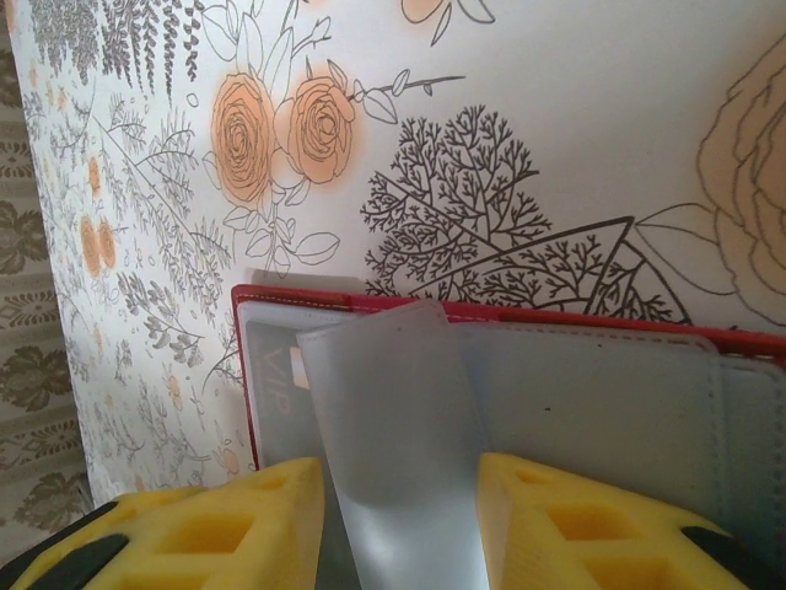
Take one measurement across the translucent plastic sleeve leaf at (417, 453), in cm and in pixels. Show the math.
Physical span ≈ 3.3 cm
Opposite edges: (332, 475), (480, 438)
Apparent span = √((480 − 332)² + (475 − 438)²) = 153 px
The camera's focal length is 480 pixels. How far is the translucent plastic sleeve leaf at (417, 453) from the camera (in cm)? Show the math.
Distance = focal length × physical span ÷ apparent span = 480 × 3.3 ÷ 153 = 10.4 cm
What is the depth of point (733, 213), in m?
0.063
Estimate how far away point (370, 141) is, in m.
0.109
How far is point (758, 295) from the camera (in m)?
0.063
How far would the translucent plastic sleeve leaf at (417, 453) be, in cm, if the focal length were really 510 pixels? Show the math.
Distance = focal length × physical span ÷ apparent span = 510 × 3.3 ÷ 153 = 11.0 cm
